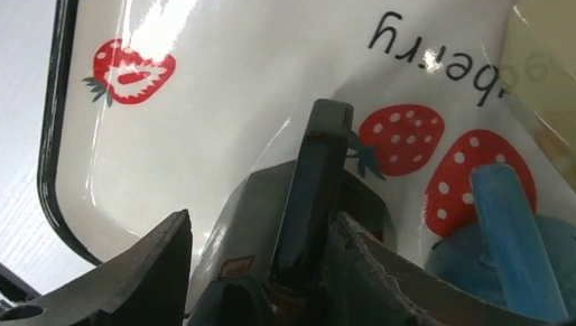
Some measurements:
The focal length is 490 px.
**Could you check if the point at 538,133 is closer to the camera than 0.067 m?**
no

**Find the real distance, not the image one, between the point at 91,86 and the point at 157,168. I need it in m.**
Estimated: 0.049 m.

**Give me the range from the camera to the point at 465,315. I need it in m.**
0.072 m or so.

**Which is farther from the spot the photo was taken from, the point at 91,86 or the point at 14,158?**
I'd go with the point at 14,158.

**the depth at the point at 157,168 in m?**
I'd estimate 0.235 m.

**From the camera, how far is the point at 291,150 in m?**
Around 0.219 m.

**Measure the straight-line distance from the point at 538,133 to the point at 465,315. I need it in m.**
Roughly 0.106 m in a straight line.

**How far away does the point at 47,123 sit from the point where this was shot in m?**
Maybe 0.222 m.

